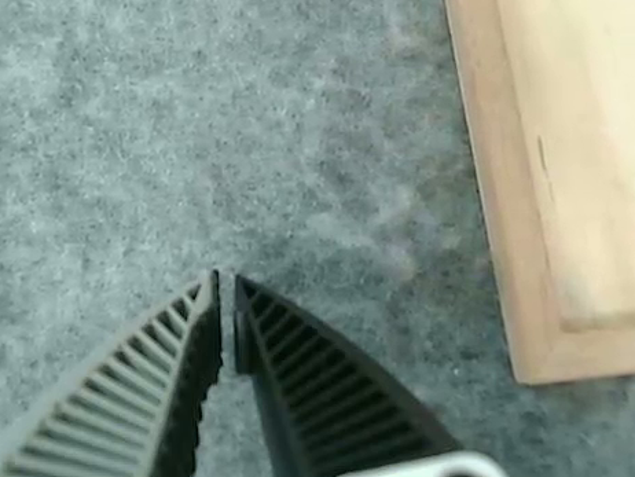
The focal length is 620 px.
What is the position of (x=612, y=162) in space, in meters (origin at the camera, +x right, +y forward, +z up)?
(0.065, 0.141, 0.017)

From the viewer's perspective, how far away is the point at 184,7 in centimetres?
14.8

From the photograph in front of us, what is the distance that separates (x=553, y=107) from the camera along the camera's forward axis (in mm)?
142

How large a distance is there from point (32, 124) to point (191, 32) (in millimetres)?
44

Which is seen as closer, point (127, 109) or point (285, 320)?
point (285, 320)

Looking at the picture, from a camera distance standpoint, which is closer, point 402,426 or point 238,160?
point 402,426

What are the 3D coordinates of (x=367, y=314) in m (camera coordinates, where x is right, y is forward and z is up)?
(0.011, 0.136, -0.016)

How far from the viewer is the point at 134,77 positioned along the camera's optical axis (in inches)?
5.73

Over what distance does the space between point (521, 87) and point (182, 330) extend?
0.092 metres

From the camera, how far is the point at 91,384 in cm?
9.3

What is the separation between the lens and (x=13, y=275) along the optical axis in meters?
0.138

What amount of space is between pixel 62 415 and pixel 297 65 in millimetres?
94

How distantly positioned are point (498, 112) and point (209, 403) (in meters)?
0.089

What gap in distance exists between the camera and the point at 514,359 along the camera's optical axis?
0.134m

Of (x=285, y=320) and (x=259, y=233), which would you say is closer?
(x=285, y=320)

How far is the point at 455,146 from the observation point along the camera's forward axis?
0.466ft

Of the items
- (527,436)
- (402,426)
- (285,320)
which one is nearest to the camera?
(402,426)

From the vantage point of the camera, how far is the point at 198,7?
14.8 centimetres

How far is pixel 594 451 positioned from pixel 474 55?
0.087 metres

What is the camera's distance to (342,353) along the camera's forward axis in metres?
0.103

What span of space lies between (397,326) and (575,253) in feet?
0.136

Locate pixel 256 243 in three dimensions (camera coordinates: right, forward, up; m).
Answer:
(-0.014, 0.139, -0.001)

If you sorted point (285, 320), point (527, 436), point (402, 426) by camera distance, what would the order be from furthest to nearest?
point (527, 436), point (285, 320), point (402, 426)
